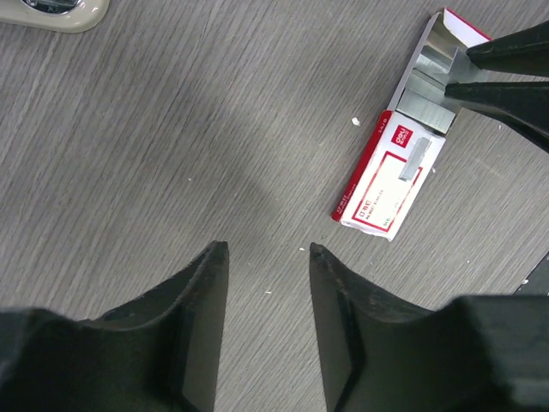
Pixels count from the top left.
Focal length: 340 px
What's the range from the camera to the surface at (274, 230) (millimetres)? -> Approx. 198 millimetres.
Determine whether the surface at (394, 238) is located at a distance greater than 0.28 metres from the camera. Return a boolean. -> False
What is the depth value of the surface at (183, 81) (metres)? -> Approx. 0.163 metres.
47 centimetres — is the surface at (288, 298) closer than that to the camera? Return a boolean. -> True
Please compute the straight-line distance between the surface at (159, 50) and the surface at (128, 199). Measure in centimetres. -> Approx. 7.5 centimetres.
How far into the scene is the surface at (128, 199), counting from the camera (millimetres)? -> Approx. 175 millimetres.
